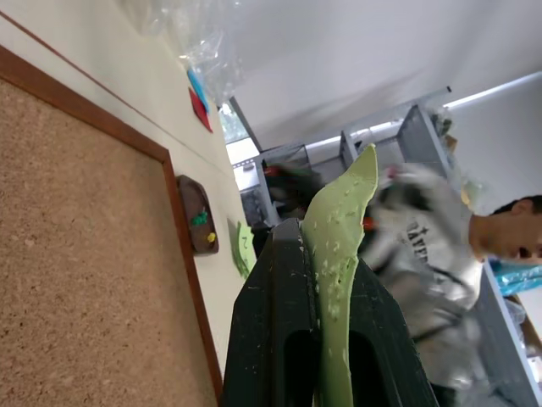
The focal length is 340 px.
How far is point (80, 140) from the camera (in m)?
0.20
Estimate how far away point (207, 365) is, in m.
0.28
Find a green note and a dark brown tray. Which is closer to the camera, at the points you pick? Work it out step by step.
Green note: at (332, 229), depth ≈ 7.5 cm
Dark brown tray: at (192, 194), depth ≈ 37.2 cm
Comparison: 7.5 < 37.2
Answer: green note
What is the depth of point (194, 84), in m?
0.54
